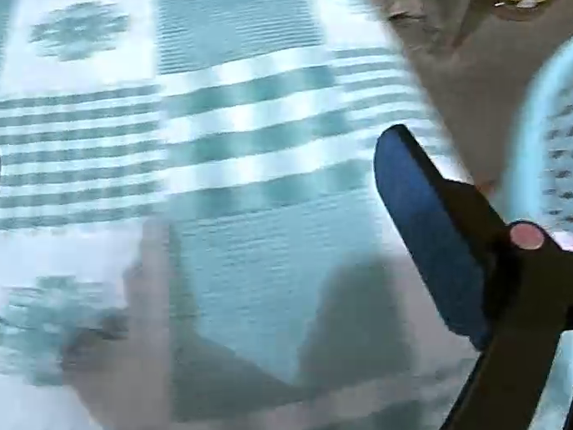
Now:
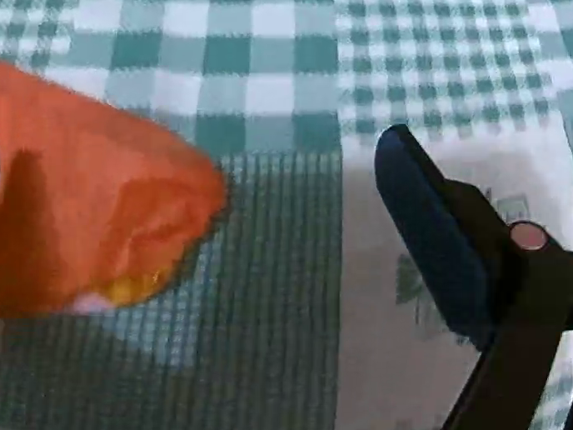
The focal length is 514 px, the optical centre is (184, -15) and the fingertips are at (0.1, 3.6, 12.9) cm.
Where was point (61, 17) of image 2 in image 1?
out of view
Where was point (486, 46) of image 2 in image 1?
[104, 161]
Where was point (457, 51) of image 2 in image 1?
[73, 167]
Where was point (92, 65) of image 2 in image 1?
out of view
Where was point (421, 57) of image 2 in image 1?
[38, 174]
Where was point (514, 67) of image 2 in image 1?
[127, 177]
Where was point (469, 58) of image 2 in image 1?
[83, 173]
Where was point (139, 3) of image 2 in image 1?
out of view
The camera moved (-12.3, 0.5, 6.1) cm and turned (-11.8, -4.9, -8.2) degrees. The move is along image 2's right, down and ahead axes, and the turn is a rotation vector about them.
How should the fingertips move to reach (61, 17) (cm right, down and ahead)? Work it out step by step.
Match in image 1: out of view, so can't triangulate
Depth ≈ 15.4 cm
Right of the camera = (x − centre x) × depth ÷ focal length = (61 − 184) × 15.4 ÷ 514 = -3.7 cm
Down from the camera = (y − centre y) × depth ÷ focal length = (17 − (-15)) × 15.4 ÷ 514 = 1.0 cm
Offset = (right, down, depth) − fingertips = (-3.7, 1.0, 15.4) − (0.1, 3.6, 12.9) = (-3.8, -2.6, 2.5) cm
Between the fingers? no
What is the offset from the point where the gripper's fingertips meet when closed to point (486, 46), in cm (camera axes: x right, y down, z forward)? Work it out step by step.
Match in image 1: (104, 161)
Lens distortion: too large to triangulate
Depth ≈ 14.9 cm
Right of the camera ≈ 10.1 cm
Down from the camera ≈ 2.0 cm
Offset = (right, down, depth) − fingertips = (10.1, 2.0, 14.9) − (0.1, 3.6, 12.9) = (10.0, -1.6, 2.0) cm
Between the fingers? no
